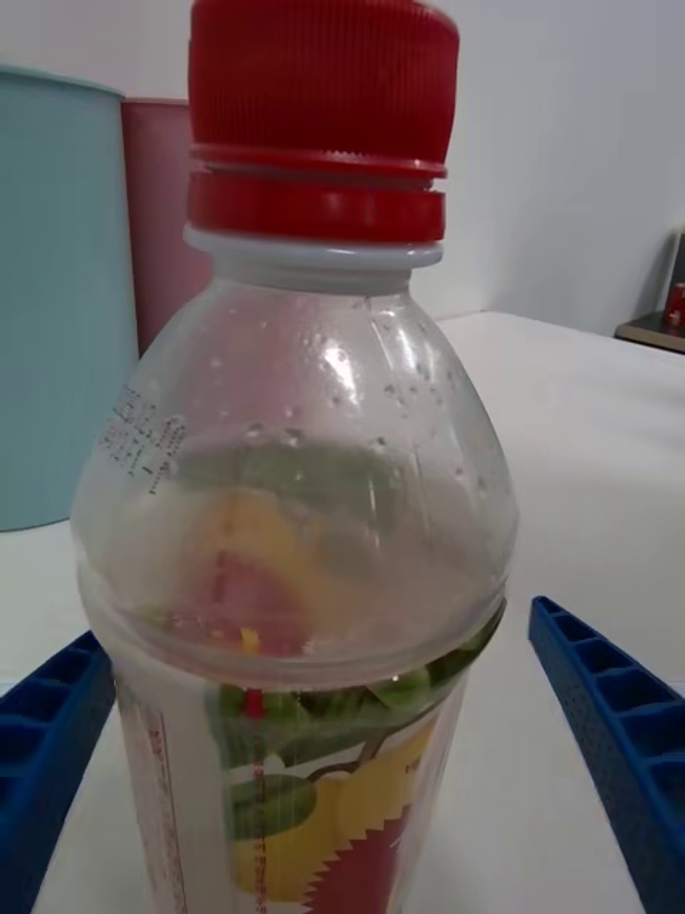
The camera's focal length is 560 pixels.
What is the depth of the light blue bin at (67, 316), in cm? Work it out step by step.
True size ≈ 21.8 cm
Edges: (68, 82), (68, 514)
Apparent size = 514 − 82 = 432 px
Depth = focal length × true size ÷ apparent size = 560 × 21.8 ÷ 432 = 28.3 cm
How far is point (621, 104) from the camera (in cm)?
98.0
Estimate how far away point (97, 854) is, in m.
0.173
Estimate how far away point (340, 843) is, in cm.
8.4
